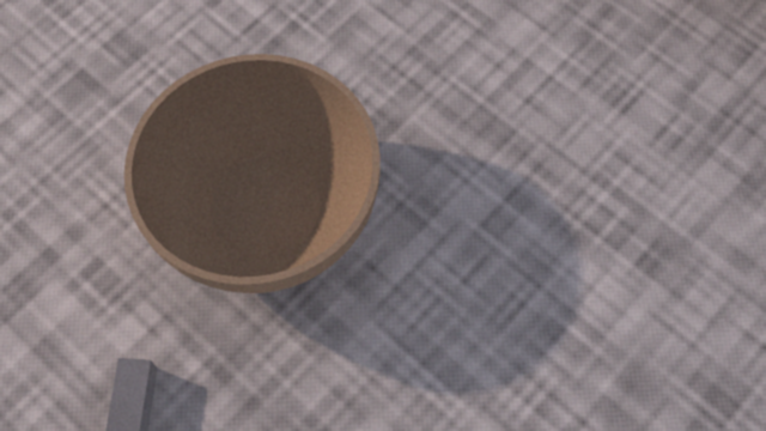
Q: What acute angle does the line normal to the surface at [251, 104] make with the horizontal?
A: 35 degrees
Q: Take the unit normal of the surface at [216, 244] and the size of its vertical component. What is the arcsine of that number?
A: 55 degrees
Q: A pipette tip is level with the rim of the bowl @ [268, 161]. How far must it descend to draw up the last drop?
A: 1.3 in
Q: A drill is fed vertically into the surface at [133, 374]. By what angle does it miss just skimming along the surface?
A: 90 degrees
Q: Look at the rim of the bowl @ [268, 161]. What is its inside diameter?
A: 3.1 in
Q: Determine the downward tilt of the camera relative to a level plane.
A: 66 degrees
